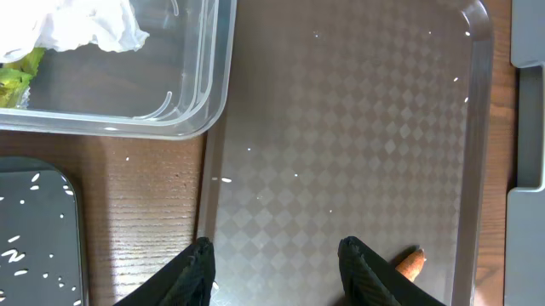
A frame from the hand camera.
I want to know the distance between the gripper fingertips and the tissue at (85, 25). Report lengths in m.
About 0.140 meters.
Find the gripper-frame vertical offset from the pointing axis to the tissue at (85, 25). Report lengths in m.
0.069 meters up.
